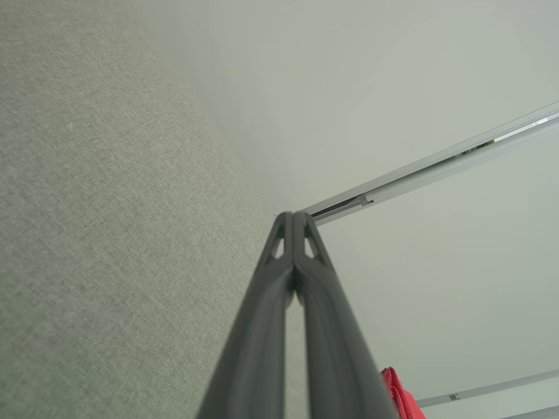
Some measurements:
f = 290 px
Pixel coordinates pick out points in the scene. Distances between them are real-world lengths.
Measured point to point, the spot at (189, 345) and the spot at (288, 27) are 648 mm apart.
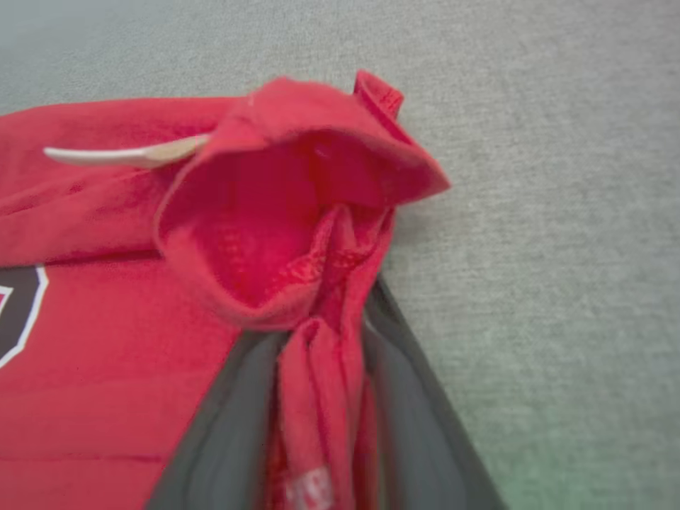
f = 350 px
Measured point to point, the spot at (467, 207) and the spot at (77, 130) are 139 mm apart.
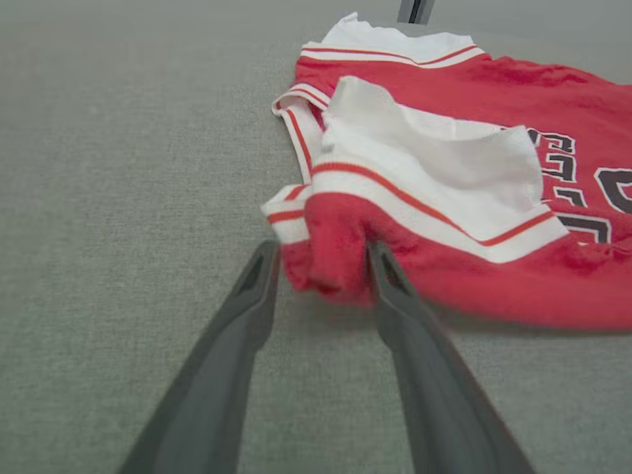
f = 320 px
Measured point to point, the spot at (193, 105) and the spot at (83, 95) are 81 mm apart.
